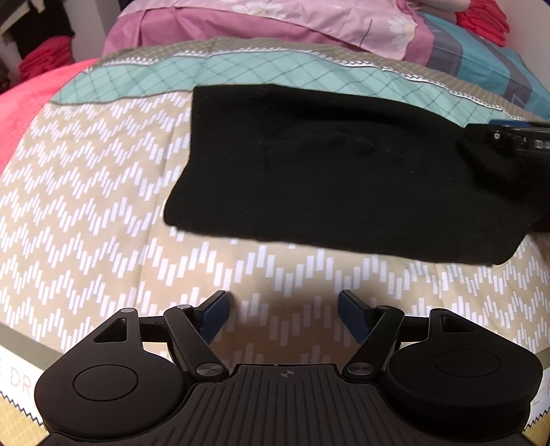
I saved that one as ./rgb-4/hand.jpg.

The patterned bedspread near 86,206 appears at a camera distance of 17.5 centimeters.
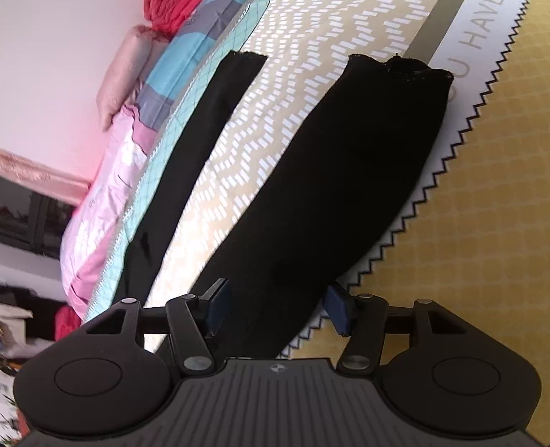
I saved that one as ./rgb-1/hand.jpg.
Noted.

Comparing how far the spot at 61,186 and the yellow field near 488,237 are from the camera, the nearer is the yellow field near 488,237.
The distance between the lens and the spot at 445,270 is 10.6 centimeters.
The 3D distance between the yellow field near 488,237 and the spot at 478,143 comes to 4.8 centimeters.
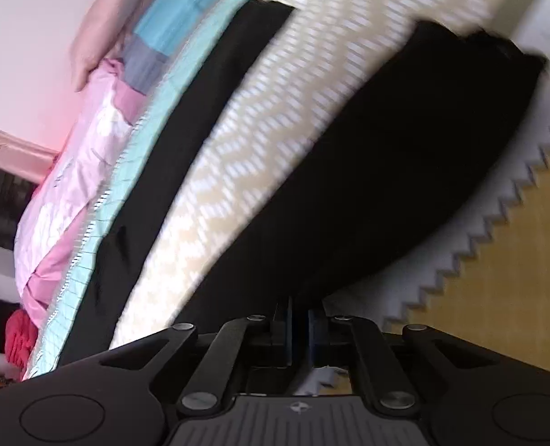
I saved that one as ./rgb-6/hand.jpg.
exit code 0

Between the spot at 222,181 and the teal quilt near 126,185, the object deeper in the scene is the teal quilt near 126,185.
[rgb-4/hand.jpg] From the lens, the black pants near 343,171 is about 19.1 centimeters away.
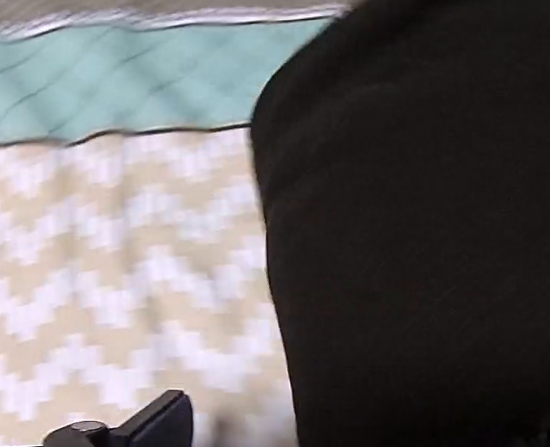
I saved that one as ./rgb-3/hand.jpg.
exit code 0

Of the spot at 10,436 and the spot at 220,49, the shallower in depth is the spot at 10,436.
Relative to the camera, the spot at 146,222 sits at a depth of 23.2 centimeters.
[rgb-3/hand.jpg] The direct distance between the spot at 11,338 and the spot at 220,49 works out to 19.0 centimeters.
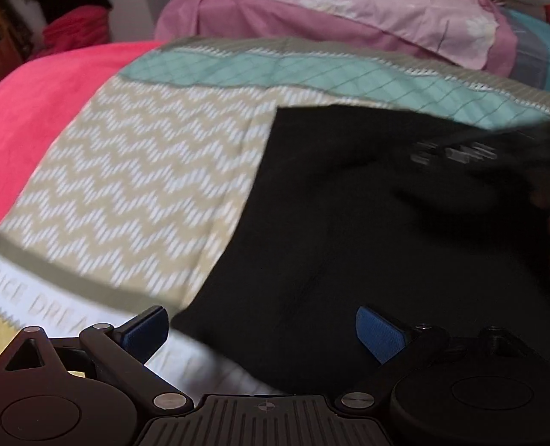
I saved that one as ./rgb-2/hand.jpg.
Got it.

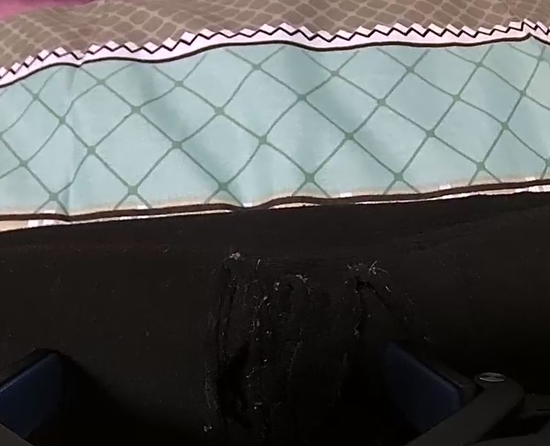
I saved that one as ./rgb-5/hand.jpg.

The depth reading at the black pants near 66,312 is 13.6 centimeters.
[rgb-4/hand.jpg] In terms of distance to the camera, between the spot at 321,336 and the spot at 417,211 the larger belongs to the spot at 417,211.
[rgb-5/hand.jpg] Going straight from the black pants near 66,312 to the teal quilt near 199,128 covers 9.4 centimeters.
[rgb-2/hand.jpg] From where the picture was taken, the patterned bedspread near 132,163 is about 30.7 centimeters away.
